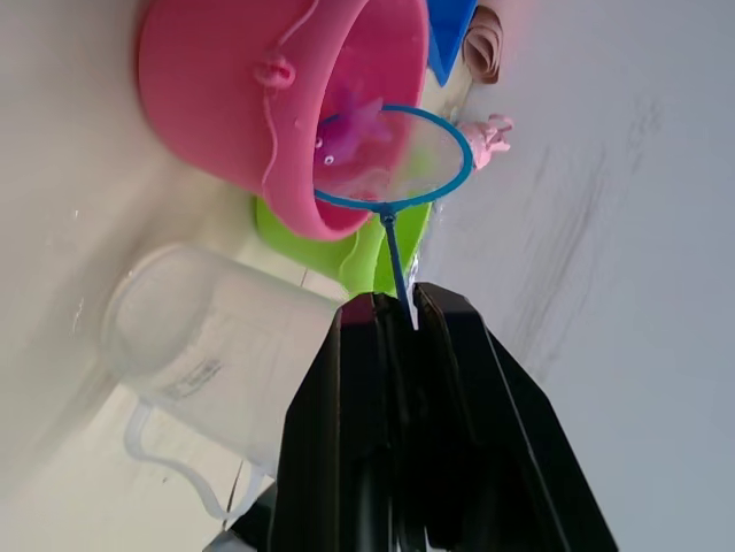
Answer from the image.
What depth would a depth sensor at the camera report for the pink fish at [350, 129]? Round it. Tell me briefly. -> 8 in from the camera.
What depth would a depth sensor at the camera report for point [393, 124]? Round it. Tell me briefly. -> 8 in from the camera.
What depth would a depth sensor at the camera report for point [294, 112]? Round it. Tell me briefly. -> 6 in from the camera.
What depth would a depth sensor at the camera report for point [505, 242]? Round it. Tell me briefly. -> 30 in from the camera.
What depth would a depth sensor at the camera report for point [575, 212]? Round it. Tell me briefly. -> 28 in from the camera.
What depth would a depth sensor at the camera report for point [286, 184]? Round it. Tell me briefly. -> 7 in from the camera.
